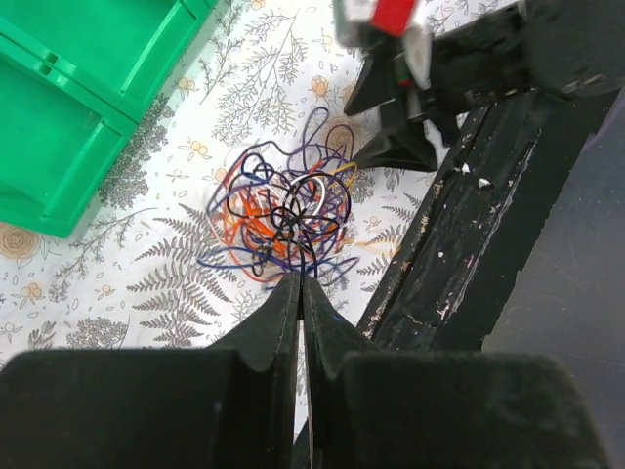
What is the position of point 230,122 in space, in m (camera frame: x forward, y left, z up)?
(0.375, 0.072, 0.113)

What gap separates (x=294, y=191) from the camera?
38.7 cm

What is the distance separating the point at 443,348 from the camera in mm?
422

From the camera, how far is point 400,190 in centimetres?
40.4

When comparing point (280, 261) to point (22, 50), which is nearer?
point (22, 50)

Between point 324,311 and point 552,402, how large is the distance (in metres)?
0.074

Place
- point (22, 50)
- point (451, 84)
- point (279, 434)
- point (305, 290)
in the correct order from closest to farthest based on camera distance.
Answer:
point (279, 434), point (305, 290), point (451, 84), point (22, 50)

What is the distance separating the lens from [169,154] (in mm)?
369

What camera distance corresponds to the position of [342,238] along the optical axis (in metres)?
0.398

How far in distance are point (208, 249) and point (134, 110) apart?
0.141 metres

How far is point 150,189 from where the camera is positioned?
0.368m

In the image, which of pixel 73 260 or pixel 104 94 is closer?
pixel 104 94

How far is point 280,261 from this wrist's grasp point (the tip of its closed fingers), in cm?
24.2

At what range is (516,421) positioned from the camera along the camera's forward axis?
0.030 meters

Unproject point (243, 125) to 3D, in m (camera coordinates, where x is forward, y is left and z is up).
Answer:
(0.377, 0.060, 0.111)

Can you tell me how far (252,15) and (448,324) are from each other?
1.248 feet

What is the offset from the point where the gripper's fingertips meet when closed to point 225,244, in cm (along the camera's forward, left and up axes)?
(23.2, 7.8, 1.1)

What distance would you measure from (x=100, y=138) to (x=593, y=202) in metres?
0.521

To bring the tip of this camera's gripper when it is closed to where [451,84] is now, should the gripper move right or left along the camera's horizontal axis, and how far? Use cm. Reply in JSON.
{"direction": "right", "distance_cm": 9.8}

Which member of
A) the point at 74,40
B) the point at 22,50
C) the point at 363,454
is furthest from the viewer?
the point at 74,40

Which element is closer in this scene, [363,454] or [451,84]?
[363,454]

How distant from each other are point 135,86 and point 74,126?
0.080 m

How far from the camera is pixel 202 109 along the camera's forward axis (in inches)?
14.60

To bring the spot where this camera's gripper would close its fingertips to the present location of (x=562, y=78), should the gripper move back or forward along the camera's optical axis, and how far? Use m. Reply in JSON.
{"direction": "forward", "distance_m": 0.021}

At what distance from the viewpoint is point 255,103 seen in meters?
0.378

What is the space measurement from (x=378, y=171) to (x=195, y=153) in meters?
0.185

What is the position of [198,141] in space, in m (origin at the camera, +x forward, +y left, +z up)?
(0.372, 0.103, 0.094)
